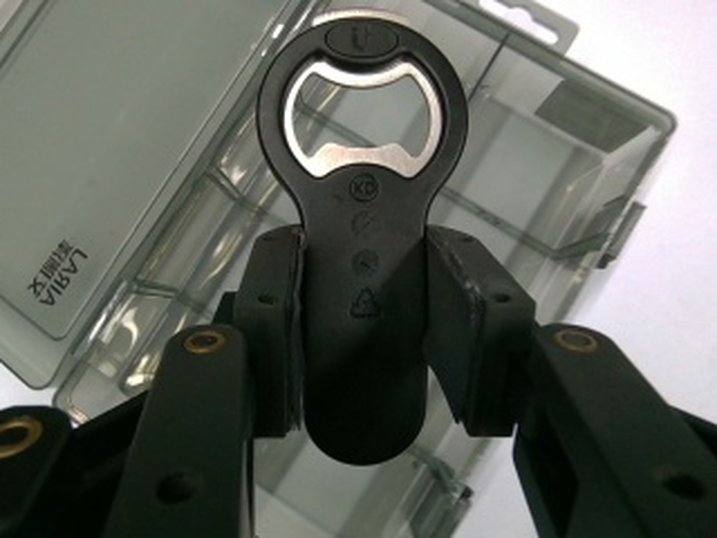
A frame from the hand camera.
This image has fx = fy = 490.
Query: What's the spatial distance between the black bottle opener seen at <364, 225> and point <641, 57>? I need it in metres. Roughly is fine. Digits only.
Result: 0.19
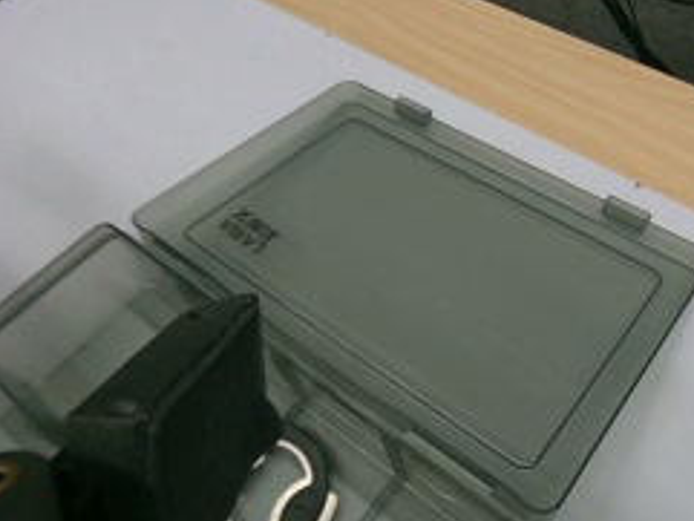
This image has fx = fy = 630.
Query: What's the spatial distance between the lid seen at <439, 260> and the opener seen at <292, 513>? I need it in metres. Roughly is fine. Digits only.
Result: 0.12
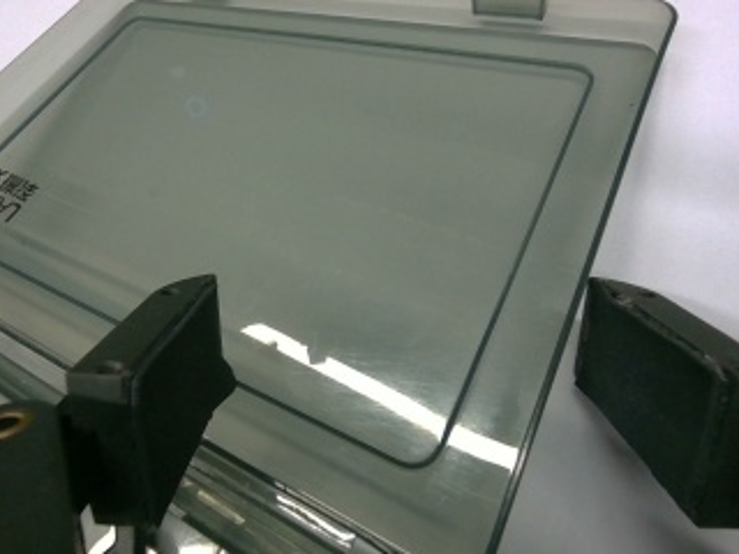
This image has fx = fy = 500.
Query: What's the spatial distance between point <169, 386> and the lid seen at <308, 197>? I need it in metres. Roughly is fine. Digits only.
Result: 0.08
